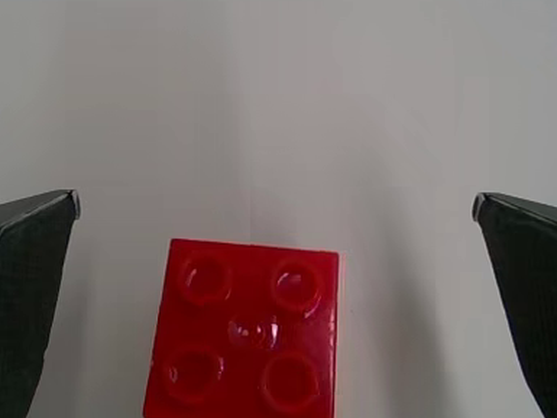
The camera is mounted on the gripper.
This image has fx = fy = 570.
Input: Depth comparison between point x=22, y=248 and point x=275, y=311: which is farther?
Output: point x=275, y=311
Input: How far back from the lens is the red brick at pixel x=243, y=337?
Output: approx. 9.5 cm
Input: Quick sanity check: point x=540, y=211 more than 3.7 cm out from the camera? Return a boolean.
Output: true
